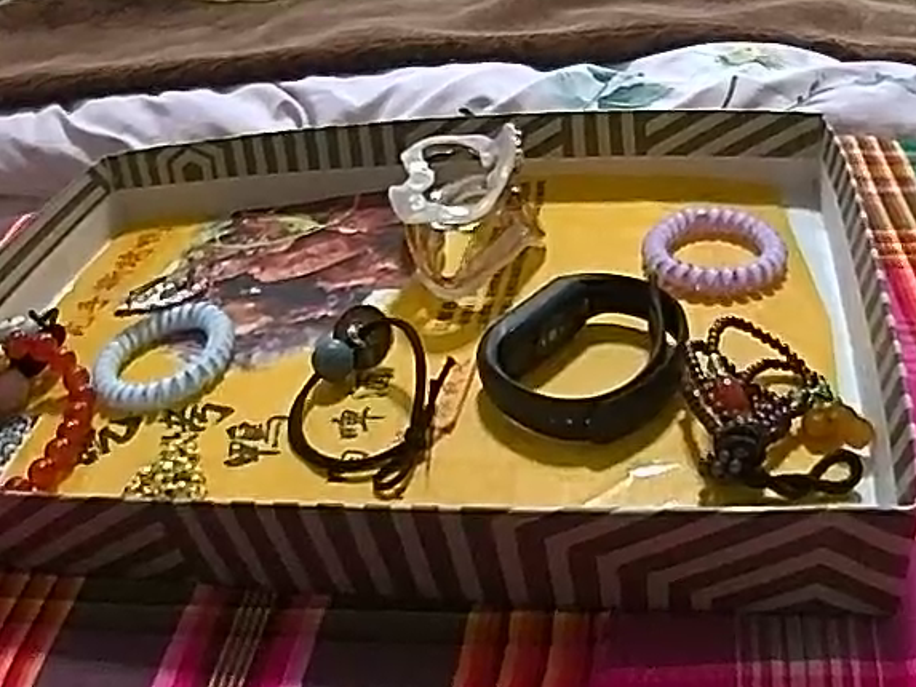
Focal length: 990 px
Hit the shallow striped box near (707,556) sideways toward the farthest side edge of the frame. Which way is that, right or left?
left

To slide the shallow striped box near (707,556) to the horizontal centre of the photo, which way should it move, left or right?
left

